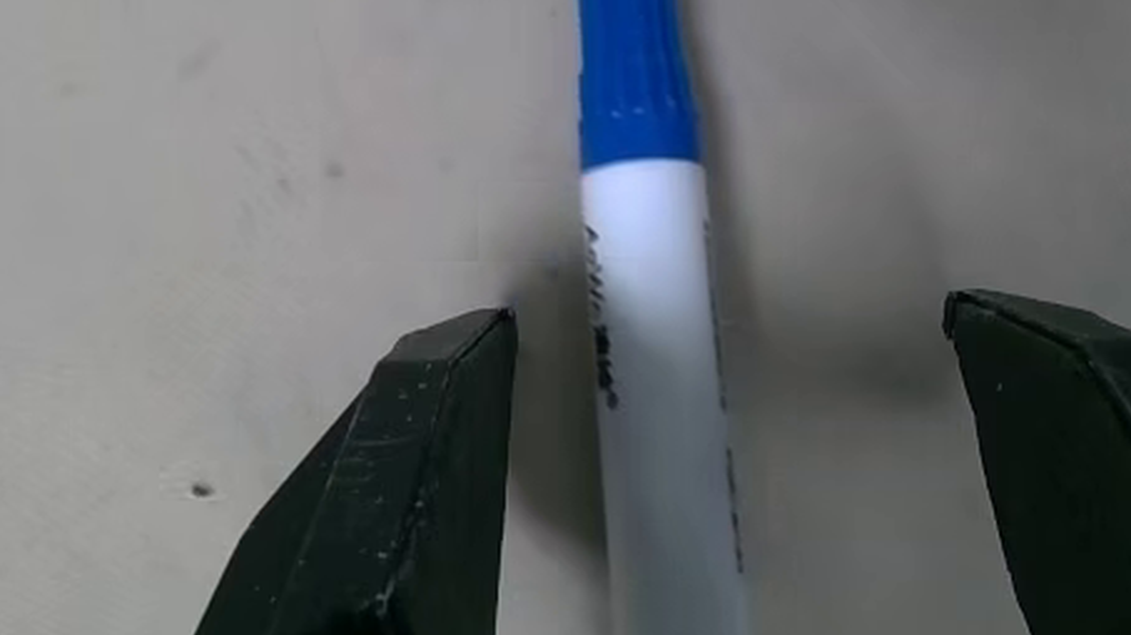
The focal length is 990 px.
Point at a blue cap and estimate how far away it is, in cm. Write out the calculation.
Location: (641, 115)
Edges: (582, 27), (676, 26)
Apparent span = sqrt((676 - 582)**2 + (27 - 26)**2) = 94 px
Physical span ~ 1.1 cm
Distance = focal length * physical span / apparent span = 990 * 1.1 / 94 = 11.6 cm
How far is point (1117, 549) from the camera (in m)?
0.072
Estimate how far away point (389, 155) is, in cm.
11.9
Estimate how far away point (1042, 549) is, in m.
0.084
